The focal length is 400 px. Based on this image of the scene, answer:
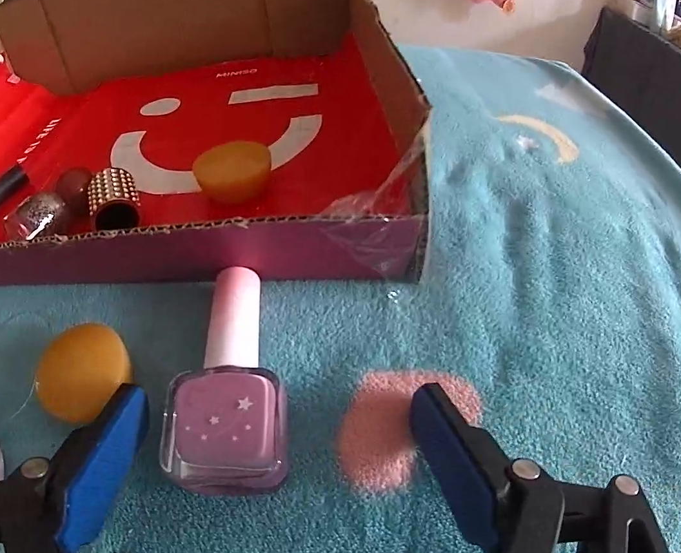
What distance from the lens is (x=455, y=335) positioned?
13.7 centimetres

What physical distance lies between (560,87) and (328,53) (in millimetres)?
224

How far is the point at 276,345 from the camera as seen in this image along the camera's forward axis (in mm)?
134

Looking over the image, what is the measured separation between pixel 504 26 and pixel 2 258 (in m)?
1.301

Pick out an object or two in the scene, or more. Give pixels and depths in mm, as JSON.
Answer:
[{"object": "pink nail polish bottle", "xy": [228, 426], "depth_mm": 97}]

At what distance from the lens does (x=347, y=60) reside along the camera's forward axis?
269 millimetres

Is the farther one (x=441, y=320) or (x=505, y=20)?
(x=505, y=20)

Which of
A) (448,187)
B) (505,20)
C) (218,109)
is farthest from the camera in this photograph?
(505,20)

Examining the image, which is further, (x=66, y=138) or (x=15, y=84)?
(x=15, y=84)

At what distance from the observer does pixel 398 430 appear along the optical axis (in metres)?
0.114

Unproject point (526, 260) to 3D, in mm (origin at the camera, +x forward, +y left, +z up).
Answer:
(160, -82, 7)

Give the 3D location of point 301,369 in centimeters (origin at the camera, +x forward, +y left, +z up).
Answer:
(12.8, 1.3, -3.1)

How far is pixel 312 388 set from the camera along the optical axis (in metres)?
0.124

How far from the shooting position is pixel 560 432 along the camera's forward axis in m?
0.110

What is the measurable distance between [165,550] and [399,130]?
16.1 cm

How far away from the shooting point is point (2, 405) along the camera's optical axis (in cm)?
10.9

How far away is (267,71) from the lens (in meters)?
0.293

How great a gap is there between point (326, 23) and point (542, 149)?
0.657ft
